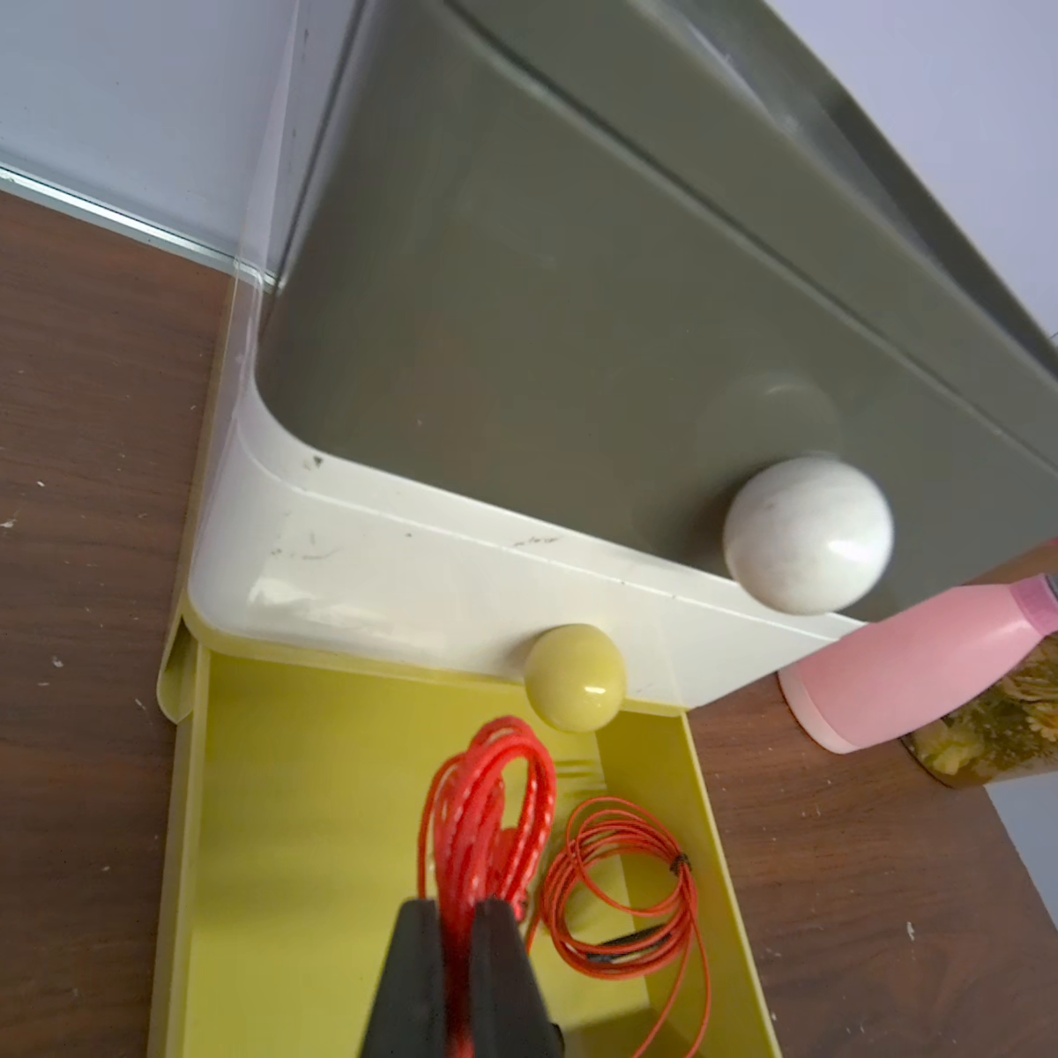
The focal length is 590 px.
[request] Would a camera move just long enough to touch the white knob at (x=809, y=523) be too short to touch the yellow knob at (x=574, y=666)?
[reply] yes
[request] If the yellow knob at (x=574, y=666) were exchanged with the white knob at (x=809, y=523), would the yellow knob at (x=574, y=666) have to travel leftward in the camera's view?
[reply] no
[request] Trading the positions of the yellow knob at (x=574, y=666) and the white knob at (x=809, y=523), which of them, the white knob at (x=809, y=523) or the yellow knob at (x=574, y=666), moves to the left?
[reply] the white knob
